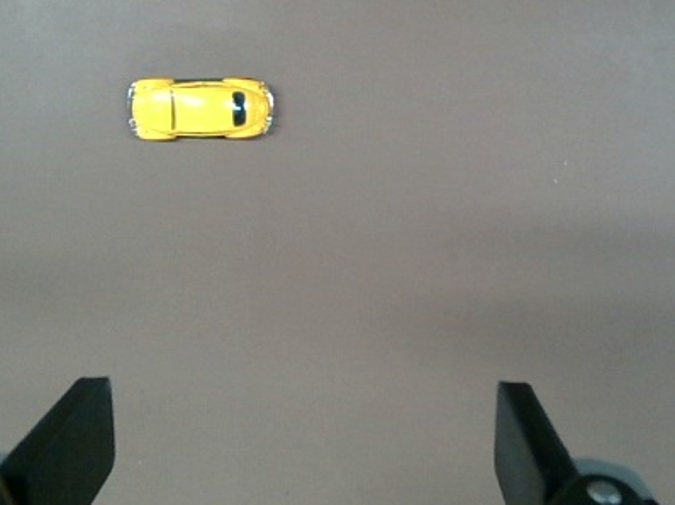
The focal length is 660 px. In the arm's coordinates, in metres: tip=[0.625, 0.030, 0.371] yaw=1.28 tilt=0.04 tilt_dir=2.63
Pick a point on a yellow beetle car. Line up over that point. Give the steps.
Yellow beetle car: pixel (200, 109)
Where the gripper would land: (332, 197)
Gap right in the picture ≈ -0.097 m
Gap up in the picture ≈ 0.072 m
Picture right, in the arm's axes = (cos(yaw), sin(yaw)) = (cos(1.28), sin(1.28)) = (0.287, 0.958)
Picture up, in the arm's axes = (-sin(yaw), cos(yaw)) = (-0.958, 0.287)
Move = gap right × picture right + gap up × picture up = -0.097 × (0.287, 0.958) + 0.072 × (-0.958, 0.287) = (-0.097, -0.072) m
Target = tip + move = (0.625, 0.030) + (-0.097, -0.072) = (0.528, -0.042) m
Length of the move = √((-0.097)² + (-0.072)²) = 0.121 m
Lined up before the move (within 0.02 m)? 0.121 ≥ 0.02, so no
